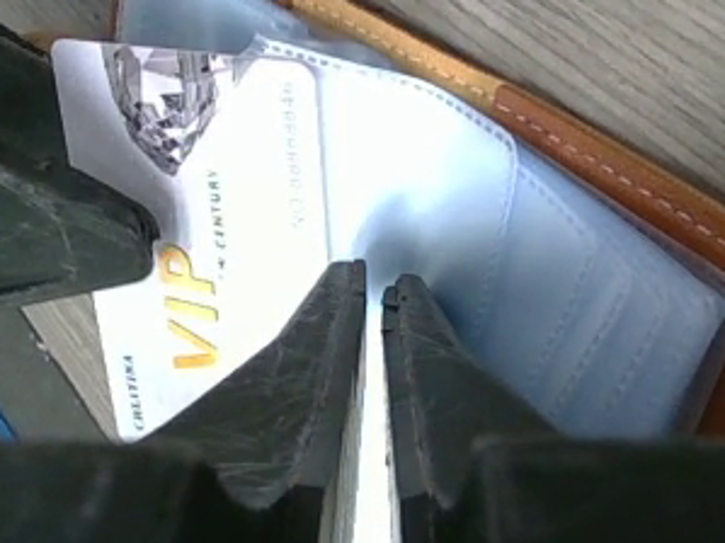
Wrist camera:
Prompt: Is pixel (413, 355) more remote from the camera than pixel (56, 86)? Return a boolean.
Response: False

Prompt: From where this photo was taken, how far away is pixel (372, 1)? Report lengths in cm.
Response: 14.4 cm

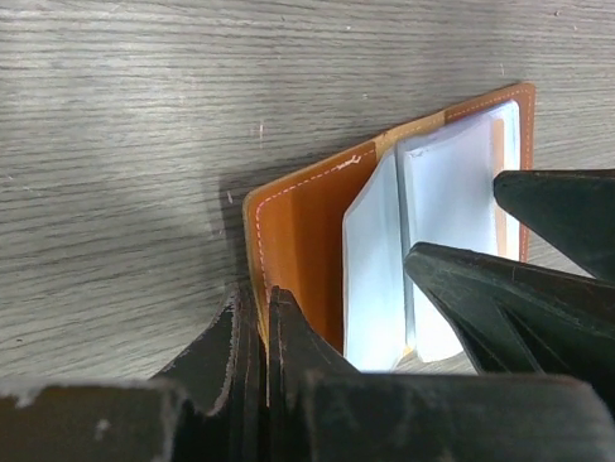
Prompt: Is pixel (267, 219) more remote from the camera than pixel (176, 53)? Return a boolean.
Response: True

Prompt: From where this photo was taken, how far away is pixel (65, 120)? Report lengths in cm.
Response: 11.8 cm

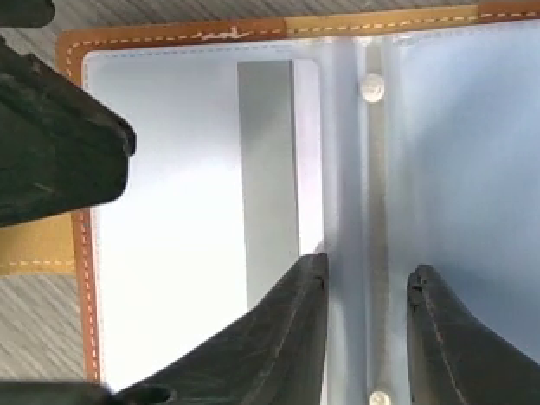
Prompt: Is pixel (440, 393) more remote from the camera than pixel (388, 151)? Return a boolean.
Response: False

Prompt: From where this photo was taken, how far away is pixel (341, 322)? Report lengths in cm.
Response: 15.1 cm

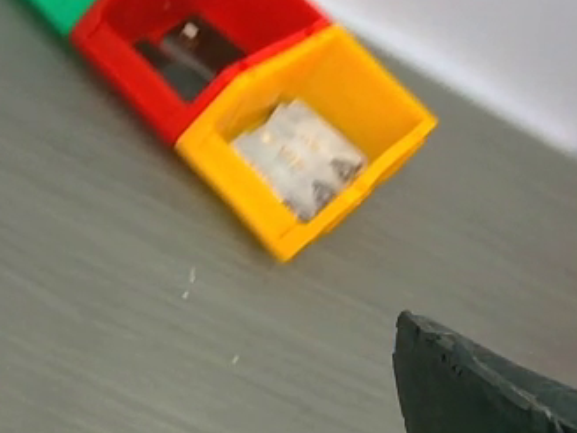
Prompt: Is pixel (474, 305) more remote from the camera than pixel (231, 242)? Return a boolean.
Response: True

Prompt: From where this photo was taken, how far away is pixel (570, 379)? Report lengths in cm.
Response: 59.5 cm

